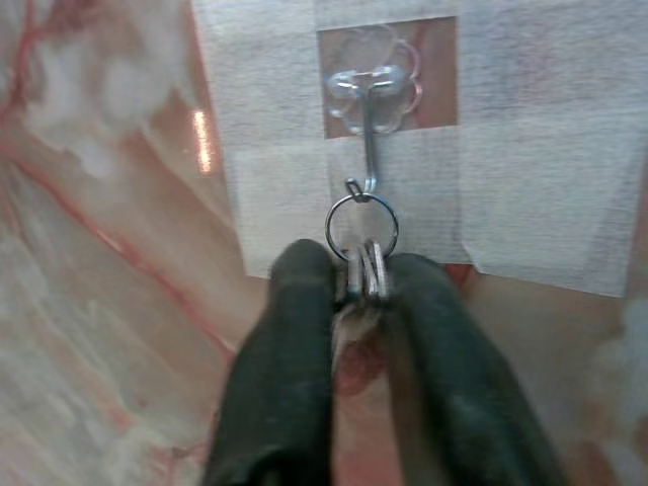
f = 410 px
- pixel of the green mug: Not in this picture
- hook pixel: <369, 96>
